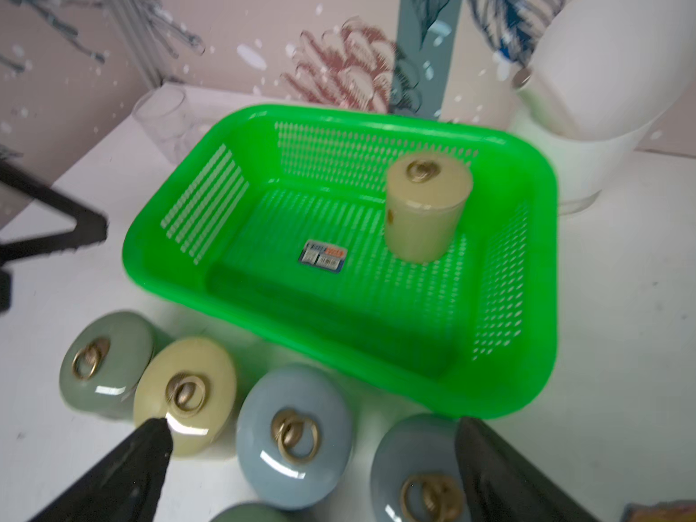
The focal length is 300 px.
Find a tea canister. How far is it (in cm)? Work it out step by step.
Position in the image: (295, 423)
Edge pixels: (236, 437), (352, 437)
Apparent span = 352 - 236 = 116 px
Actual span ≈ 7.7 cm
Depth = focal length · actual span / apparent span = 300 · 7.7 / 116 = 19.9 cm
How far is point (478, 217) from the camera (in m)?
0.348
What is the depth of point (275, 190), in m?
0.446
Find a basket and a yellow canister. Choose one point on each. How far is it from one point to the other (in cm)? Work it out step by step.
Basket: at (444, 332), depth ≈ 30.6 cm
Yellow canister: at (429, 180), depth ≈ 28.6 cm
Difference in the image plane ≈ 14.0 cm
Depth difference = 30.6 - 28.6 = 2.0 cm
Distance = √(difference in the image plane² + depth difference²) = √(14.0² + 2.0²) = 14.1 cm
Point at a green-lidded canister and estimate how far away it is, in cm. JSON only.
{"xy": [107, 358], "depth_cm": 23.9}
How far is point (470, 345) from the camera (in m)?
0.287
